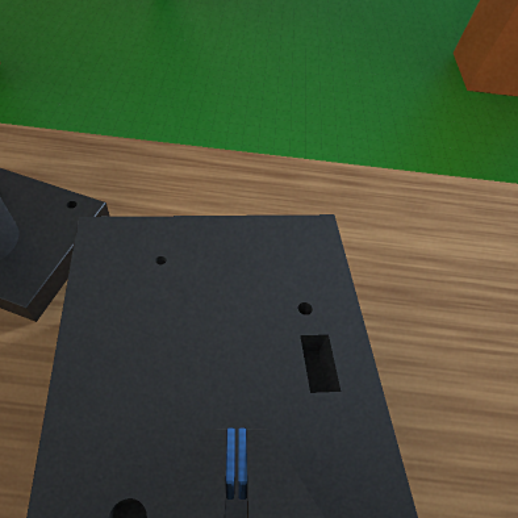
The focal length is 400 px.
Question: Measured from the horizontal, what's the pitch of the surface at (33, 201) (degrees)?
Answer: 0

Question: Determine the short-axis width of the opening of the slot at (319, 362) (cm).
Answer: 1.1

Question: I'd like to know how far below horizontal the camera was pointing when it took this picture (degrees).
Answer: 52

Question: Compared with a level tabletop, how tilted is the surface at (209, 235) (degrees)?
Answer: 0

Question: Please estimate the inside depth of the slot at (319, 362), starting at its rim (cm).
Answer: 1.5

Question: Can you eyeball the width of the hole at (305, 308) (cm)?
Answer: 0.6

